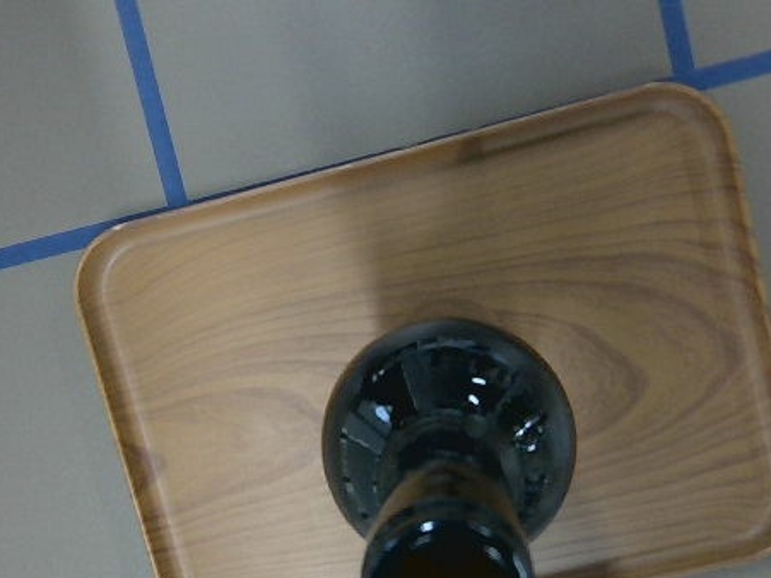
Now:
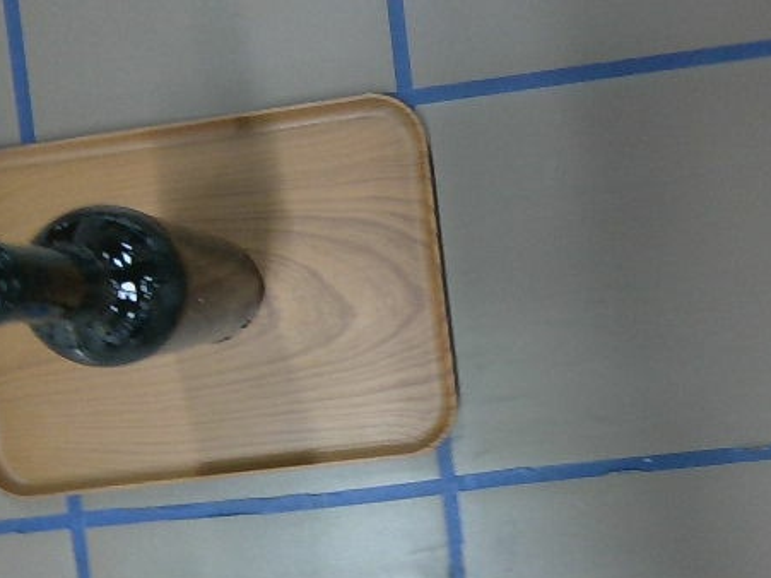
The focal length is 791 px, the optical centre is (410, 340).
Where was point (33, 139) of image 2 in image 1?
[184, 197]
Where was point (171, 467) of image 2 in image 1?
out of view
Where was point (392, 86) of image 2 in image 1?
[668, 69]
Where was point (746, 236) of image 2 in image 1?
out of view
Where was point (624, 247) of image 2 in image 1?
out of view
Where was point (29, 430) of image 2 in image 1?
[229, 576]
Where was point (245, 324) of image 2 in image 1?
hidden
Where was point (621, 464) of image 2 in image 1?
out of view
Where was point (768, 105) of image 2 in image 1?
out of view
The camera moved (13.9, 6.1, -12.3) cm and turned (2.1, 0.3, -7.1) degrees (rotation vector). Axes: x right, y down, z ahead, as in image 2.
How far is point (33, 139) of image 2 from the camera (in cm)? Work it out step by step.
Same point in image 1: (184, 197)
Lens distortion: small
With the camera's turn undone = (184, 197) rotated by (-2.1, -0.3, 7.1) degrees = (199, 200)
Parallax in x = 199 - 33 = 166 px
Pixels from centre = 199 - 410 = -211 px
Depth = (focal length * move right - pixels from centre * move ahead) / parallax = (791 * 13.9 - (-211) * (-12.3)) / 166 = (10994.9 - 2595.3) / 166 = 8399.6 / 166 = 50.6 cm
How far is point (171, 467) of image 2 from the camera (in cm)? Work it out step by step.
Same point in image 1: out of view, so can't triangulate
Depth ≈ 50.6 cm
